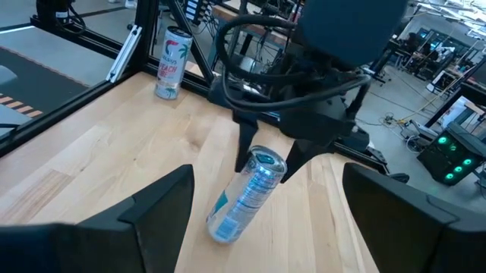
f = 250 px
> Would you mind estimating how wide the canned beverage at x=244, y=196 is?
~4.7 centimeters.
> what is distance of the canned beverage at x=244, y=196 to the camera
~28.8 centimeters.
